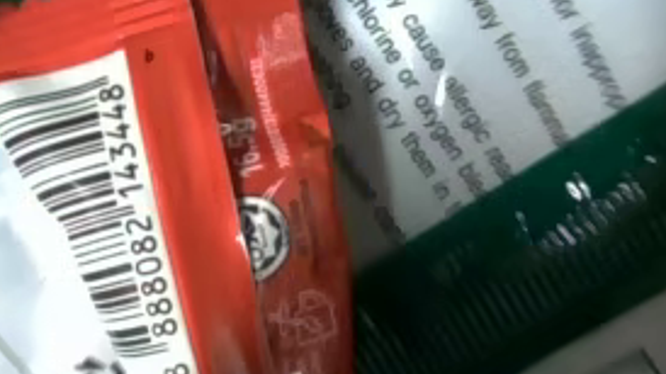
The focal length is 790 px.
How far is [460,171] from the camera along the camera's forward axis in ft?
0.287

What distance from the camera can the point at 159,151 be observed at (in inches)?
3.00

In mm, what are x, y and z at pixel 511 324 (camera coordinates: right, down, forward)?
(20, 16, 89)

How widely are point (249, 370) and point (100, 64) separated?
0.109 ft

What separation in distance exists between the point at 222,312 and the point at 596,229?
42 mm

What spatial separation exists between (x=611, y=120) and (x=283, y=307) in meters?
0.040

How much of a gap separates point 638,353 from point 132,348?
5.6cm

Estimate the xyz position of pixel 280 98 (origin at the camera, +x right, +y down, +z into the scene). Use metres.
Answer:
(-0.005, -0.009, 0.079)

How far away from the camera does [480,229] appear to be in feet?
0.290

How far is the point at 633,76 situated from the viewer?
8.6cm

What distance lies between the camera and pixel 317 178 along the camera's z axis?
0.079 m

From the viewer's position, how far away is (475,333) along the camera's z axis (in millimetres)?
90

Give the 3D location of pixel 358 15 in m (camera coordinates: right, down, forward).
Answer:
(0.003, -0.018, 0.086)

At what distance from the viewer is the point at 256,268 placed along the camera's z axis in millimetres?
77

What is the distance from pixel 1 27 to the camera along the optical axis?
7.8 centimetres

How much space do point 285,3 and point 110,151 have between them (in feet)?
0.075

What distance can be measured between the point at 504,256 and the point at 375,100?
2.2cm

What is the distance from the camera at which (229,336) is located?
0.249ft
